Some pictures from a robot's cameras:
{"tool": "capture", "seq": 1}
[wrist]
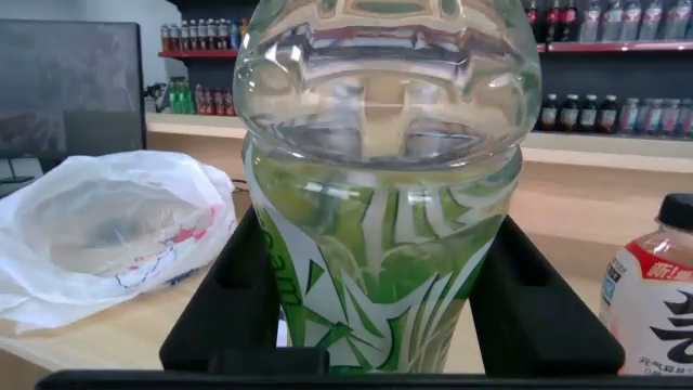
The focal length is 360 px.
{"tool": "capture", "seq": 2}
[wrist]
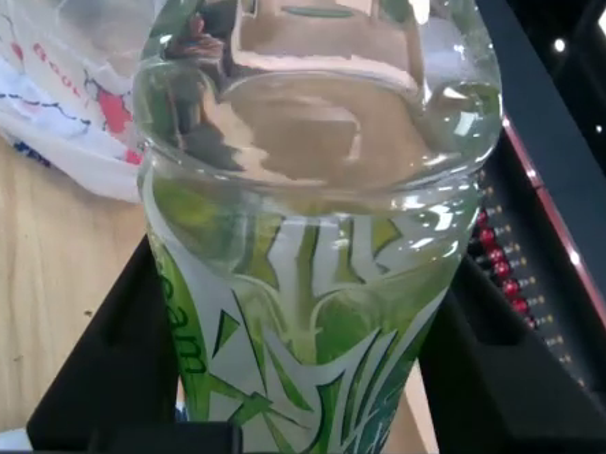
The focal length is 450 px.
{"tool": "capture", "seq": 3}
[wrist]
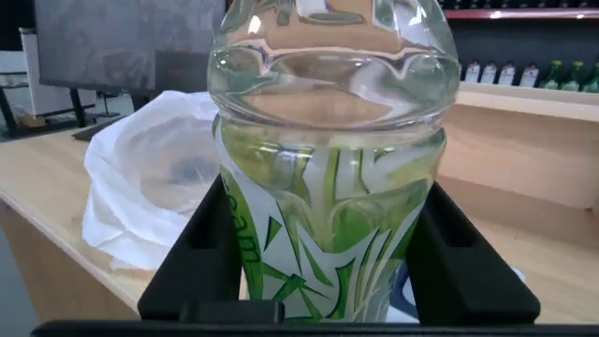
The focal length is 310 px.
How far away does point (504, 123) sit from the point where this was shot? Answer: 52.6 cm
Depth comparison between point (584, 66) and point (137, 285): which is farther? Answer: point (584, 66)
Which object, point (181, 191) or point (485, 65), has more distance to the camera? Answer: point (485, 65)
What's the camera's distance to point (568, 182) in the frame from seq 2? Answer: 235.5 cm
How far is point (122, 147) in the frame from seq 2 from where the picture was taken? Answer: 31.2 cm
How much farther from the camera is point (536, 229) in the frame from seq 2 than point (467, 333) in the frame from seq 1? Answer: 181.2 cm
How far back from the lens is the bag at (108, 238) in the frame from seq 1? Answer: 62.9 cm
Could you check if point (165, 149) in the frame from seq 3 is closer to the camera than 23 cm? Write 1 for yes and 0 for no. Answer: 0
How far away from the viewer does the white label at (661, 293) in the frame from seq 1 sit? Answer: 21.6 cm
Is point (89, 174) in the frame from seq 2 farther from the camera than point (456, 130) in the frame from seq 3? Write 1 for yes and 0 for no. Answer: 0
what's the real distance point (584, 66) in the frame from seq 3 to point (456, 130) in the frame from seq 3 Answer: 151.5 cm
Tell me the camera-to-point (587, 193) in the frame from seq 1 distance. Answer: 58.2 cm
